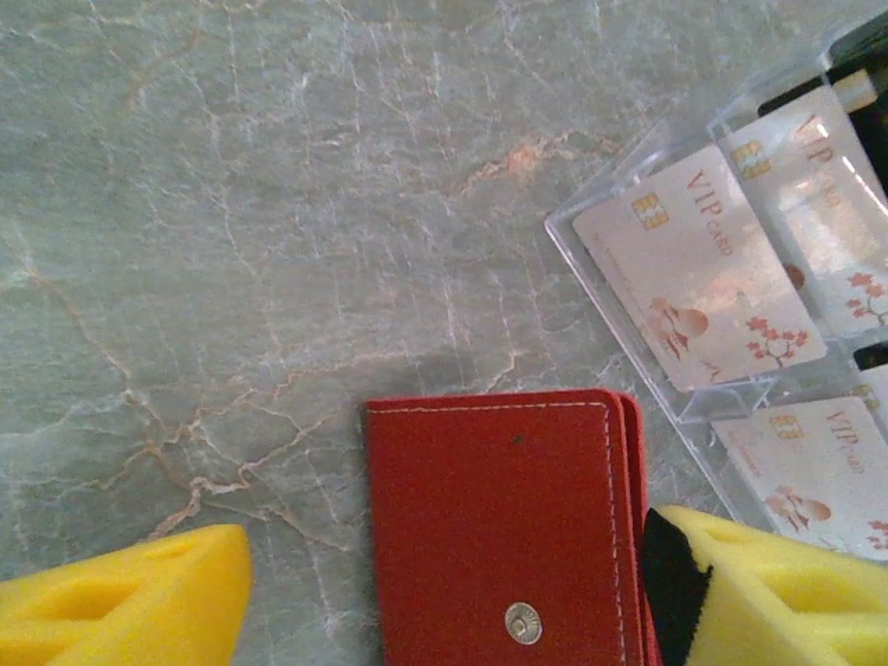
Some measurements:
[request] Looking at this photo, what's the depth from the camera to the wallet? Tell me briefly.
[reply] That's 125 millimetres.
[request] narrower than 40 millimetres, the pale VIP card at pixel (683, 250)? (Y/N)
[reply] N.
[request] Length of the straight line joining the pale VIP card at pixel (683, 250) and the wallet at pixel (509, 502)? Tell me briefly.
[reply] Around 118 millimetres, point to point.
